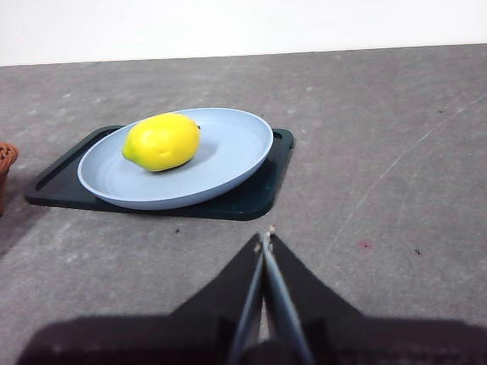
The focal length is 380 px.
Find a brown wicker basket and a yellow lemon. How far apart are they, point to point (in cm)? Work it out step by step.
Brown wicker basket: at (2, 153), depth ≈ 35.1 cm
Yellow lemon: at (161, 142), depth ≈ 36.2 cm
Gap across the image ≈ 14.3 cm
Depth gap = 36.2 - 35.1 = 1.1 cm
Total distance = √(gap across the image² + depth gap²) = √(14.3² + 1.1²) = 14.3 cm
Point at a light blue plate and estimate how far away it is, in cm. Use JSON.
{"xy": [236, 137], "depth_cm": 43.5}
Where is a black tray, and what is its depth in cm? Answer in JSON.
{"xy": [56, 187], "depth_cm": 39.8}
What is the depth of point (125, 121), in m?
0.543
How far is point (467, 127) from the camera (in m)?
0.424
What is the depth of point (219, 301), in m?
0.085
